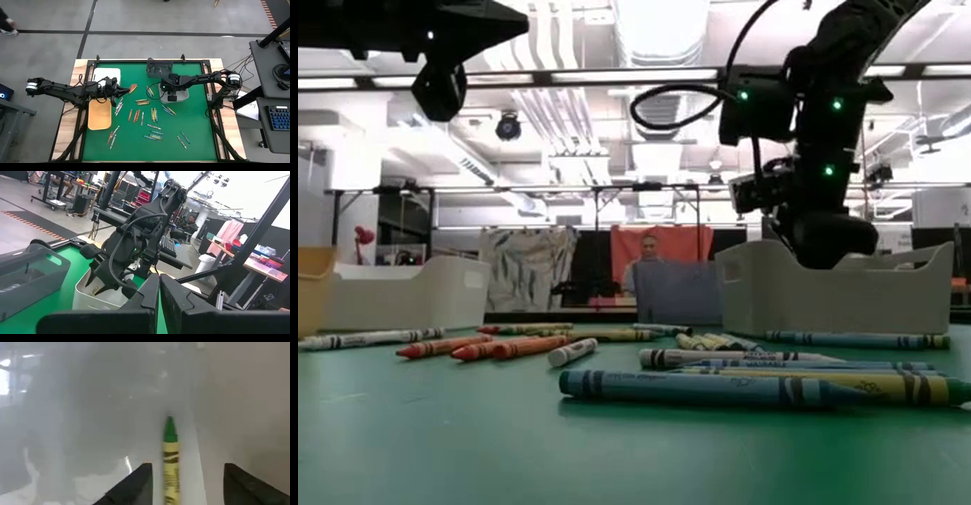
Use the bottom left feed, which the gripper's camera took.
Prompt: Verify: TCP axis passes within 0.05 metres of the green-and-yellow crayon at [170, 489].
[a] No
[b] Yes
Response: b

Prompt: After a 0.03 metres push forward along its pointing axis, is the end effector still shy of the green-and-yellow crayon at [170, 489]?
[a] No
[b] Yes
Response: a

